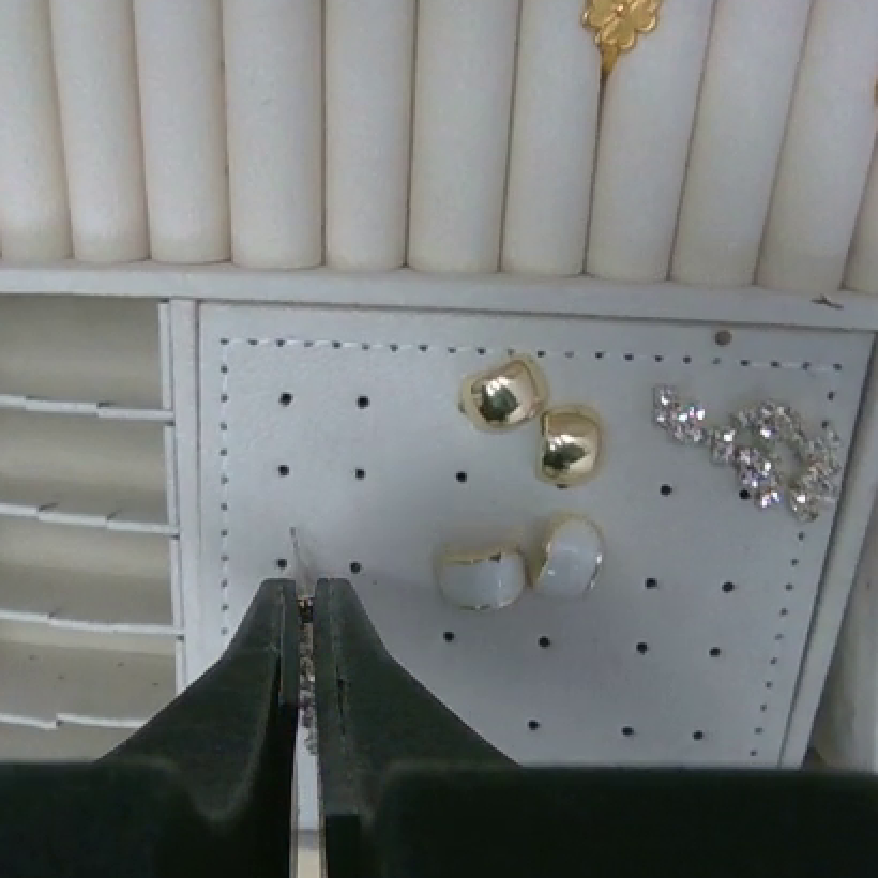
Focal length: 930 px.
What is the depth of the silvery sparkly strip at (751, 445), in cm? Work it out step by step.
Actual size ≈ 3.2 cm
Opposite edges: (656, 398), (838, 489)
Apparent size = √((838 − 656)² + (489 − 398)²) = 203 px
Depth = focal length × actual size ÷ apparent size = 930 × 3.2 ÷ 203 = 14.7 cm
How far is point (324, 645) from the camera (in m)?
0.109
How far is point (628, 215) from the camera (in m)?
0.138
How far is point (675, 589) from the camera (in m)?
0.152
